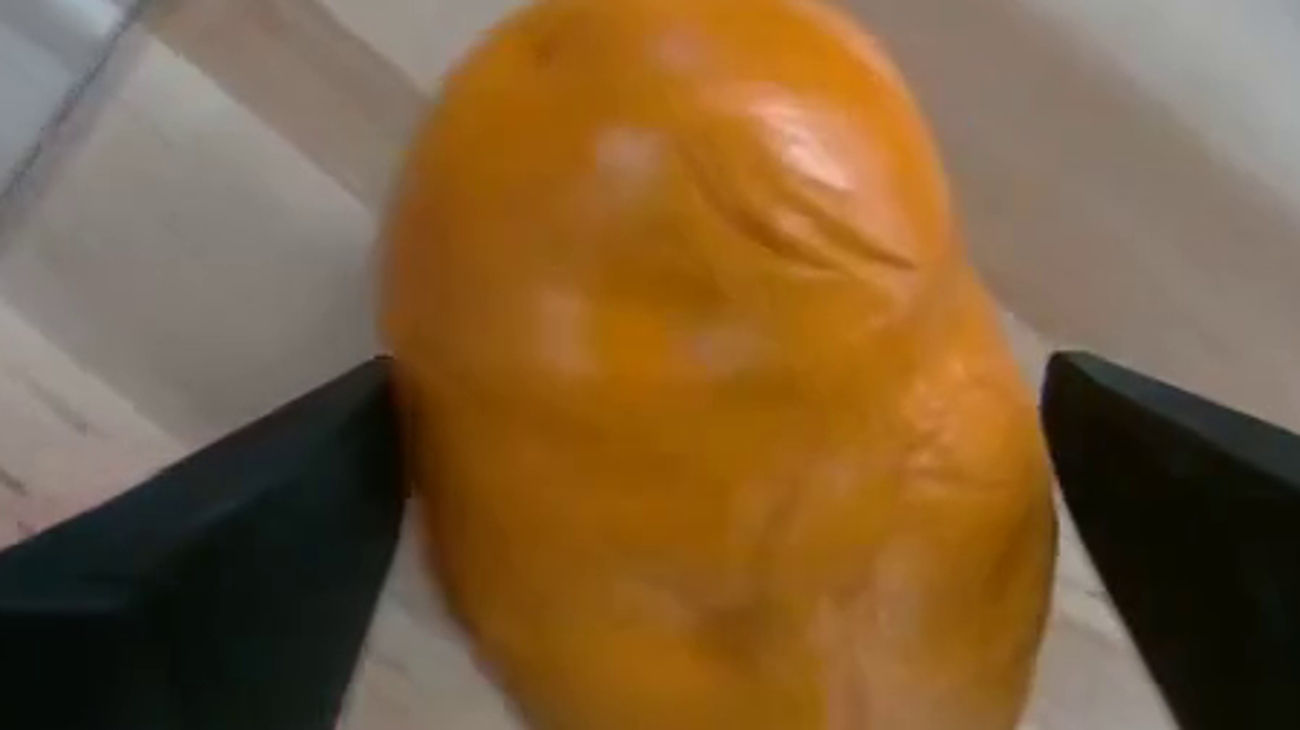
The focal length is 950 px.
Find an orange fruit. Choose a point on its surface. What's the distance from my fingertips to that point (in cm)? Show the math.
Where the fingertips would meet: pixel (752, 399), depth ≈ 10.9 cm
Orange fruit: pixel (731, 462), depth ≈ 8.1 cm
Ahead = object depth − fingertip depth = 8.1 − 10.9 = -2.8 cm
Right of the fingertips ≈ -0.4 cm
Down from the fingertips ≈ 0.1 cm
Total distance = √(ahead² + right² + down²) = √((-2.8)² + (-0.4)² + 0.1²) = 2.8 cm
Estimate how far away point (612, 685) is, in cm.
8.5
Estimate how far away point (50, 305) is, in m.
0.13
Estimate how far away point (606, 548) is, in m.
0.08
